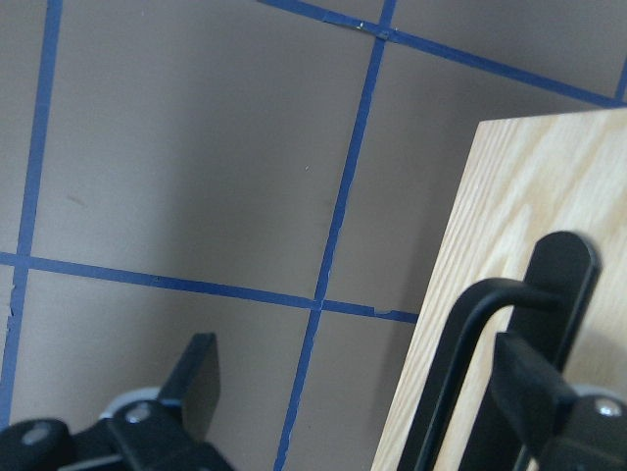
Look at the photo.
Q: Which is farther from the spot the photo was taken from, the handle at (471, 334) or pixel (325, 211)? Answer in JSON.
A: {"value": "pixel (325, 211)"}
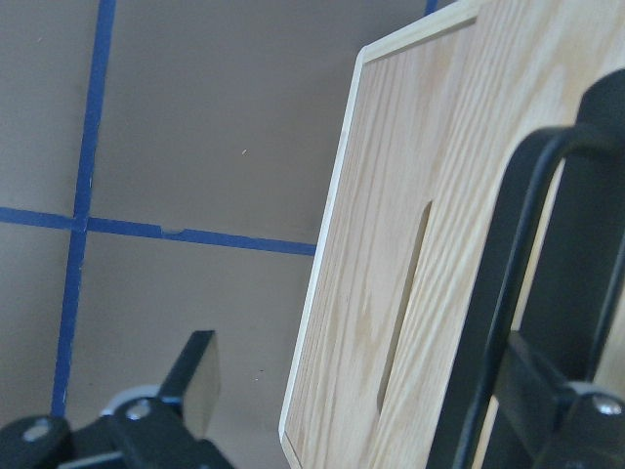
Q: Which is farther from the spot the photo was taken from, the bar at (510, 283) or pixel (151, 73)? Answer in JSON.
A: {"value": "pixel (151, 73)"}
